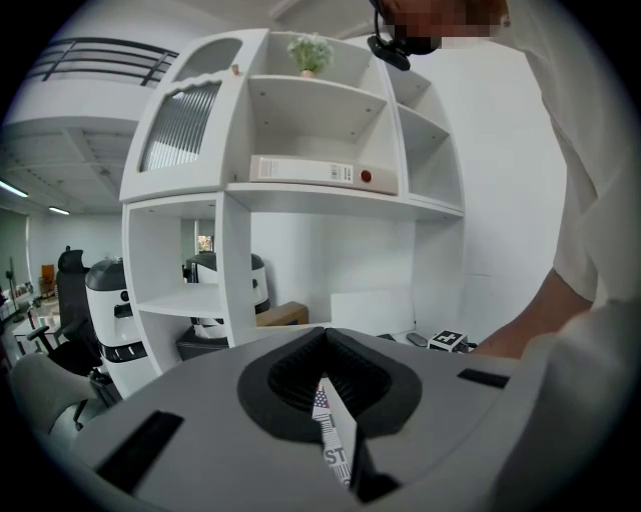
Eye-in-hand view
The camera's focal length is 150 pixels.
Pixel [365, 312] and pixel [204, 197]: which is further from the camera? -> pixel [365, 312]
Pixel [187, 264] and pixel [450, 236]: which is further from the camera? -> pixel [187, 264]
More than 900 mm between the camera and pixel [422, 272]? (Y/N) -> N.
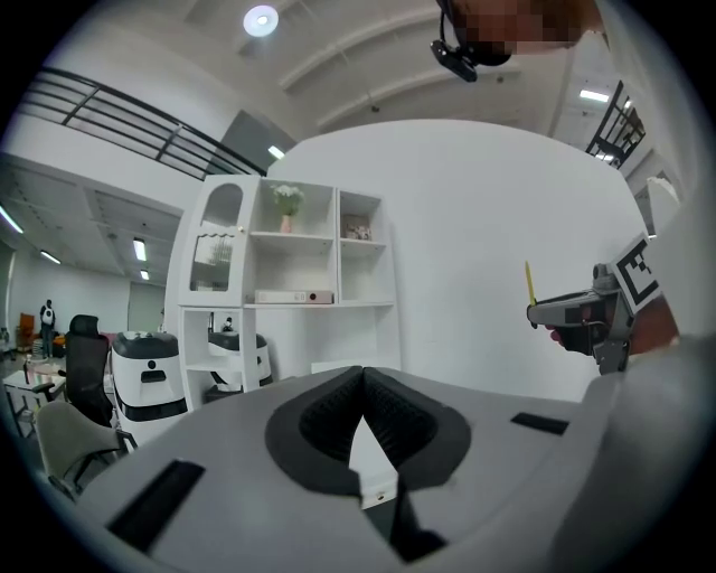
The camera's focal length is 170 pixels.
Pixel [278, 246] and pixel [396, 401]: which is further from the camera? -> pixel [278, 246]
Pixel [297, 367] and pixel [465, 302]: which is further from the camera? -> pixel [297, 367]
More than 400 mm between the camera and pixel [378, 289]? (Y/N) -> Y.
